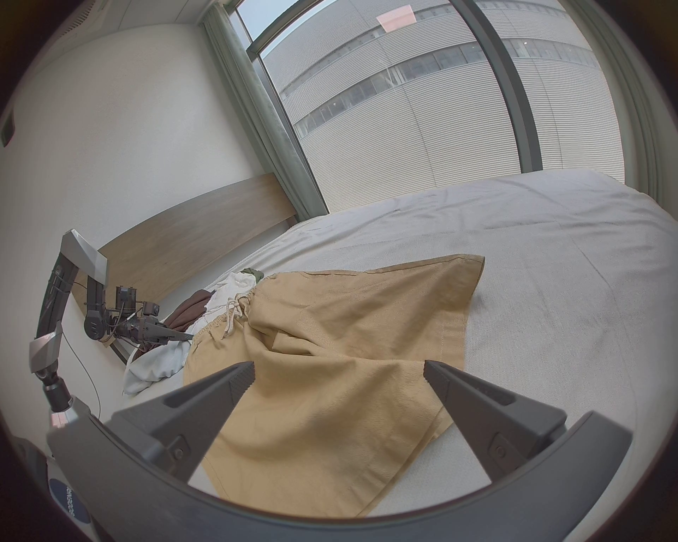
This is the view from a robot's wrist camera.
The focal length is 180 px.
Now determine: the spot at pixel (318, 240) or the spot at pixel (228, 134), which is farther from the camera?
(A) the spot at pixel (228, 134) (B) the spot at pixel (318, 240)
A

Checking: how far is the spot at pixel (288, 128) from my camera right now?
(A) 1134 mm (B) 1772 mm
A

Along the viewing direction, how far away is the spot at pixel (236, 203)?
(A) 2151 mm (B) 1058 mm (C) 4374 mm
B

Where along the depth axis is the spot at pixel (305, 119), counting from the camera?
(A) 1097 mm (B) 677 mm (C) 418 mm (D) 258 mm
A

